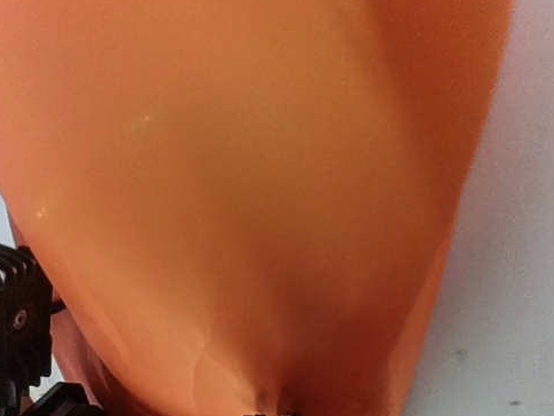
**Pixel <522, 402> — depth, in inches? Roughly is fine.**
The camera is 2 inches from pixel <522, 402>.

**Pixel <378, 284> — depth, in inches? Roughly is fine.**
The camera is 3 inches from pixel <378, 284>.

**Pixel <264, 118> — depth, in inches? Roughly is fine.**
The camera is 3 inches from pixel <264, 118>.

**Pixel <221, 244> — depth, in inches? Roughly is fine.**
The camera is 4 inches from pixel <221, 244>.

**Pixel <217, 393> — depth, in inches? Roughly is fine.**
The camera is 4 inches from pixel <217, 393>.

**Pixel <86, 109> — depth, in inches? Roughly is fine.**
The camera is 4 inches from pixel <86, 109>.

